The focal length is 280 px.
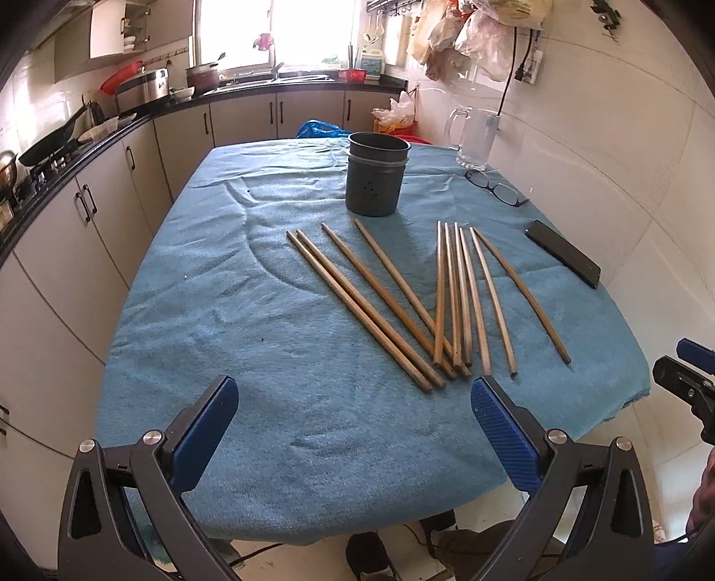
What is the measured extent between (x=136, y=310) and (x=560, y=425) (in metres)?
0.44

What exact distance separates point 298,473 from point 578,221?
731mm

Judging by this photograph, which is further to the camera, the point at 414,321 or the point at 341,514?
the point at 414,321

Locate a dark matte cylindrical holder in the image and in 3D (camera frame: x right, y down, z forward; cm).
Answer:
[376, 178], at (2.7, -14.9, 32.0)

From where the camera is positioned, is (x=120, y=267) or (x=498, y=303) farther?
(x=120, y=267)

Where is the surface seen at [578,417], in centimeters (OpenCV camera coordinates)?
(22.3, 12.0, 18.8)

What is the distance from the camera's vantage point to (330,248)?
1.033 ft

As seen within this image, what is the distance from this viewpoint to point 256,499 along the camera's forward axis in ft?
0.46

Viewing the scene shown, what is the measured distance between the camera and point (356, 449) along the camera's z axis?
17.3 centimetres

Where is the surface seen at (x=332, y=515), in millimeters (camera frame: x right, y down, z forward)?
(-15, 143, 139)

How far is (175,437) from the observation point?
64mm

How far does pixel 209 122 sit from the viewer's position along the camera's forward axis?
110.6 cm

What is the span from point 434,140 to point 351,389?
122.3cm

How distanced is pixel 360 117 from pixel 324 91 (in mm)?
259

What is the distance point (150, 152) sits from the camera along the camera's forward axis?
1.02 metres

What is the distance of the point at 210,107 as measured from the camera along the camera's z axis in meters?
1.04

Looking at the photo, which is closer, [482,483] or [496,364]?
[482,483]

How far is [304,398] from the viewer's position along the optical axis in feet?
0.64
